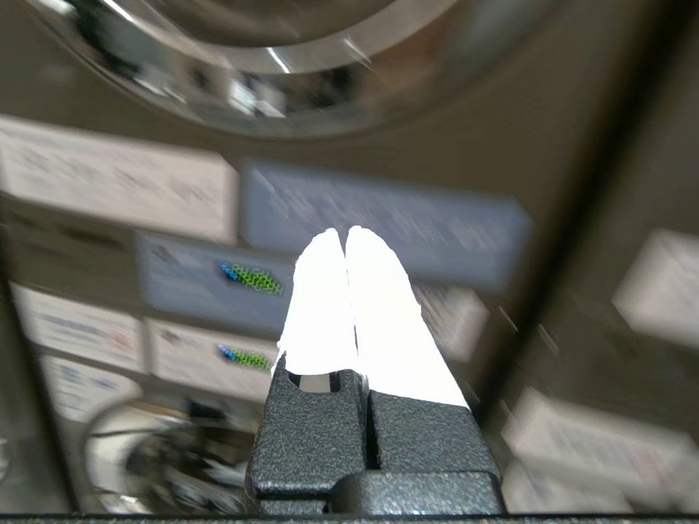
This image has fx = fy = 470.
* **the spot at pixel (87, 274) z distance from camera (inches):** 22.6
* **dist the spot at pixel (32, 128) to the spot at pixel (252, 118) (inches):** 9.4
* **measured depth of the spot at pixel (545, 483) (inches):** 27.3
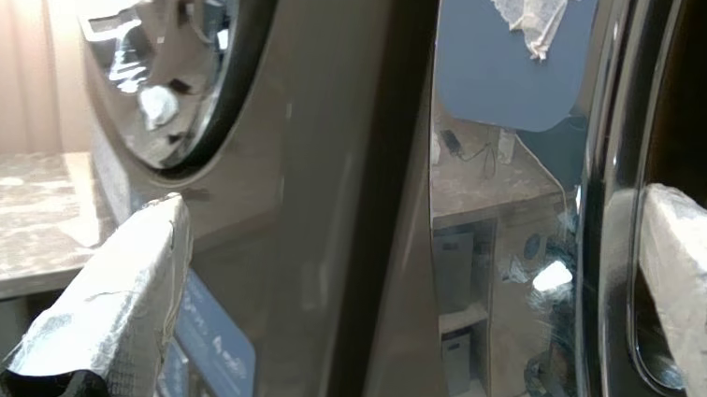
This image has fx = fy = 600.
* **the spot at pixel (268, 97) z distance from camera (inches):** 14.0
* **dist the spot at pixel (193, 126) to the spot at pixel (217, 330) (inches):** 6.1
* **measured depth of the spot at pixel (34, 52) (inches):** 51.4
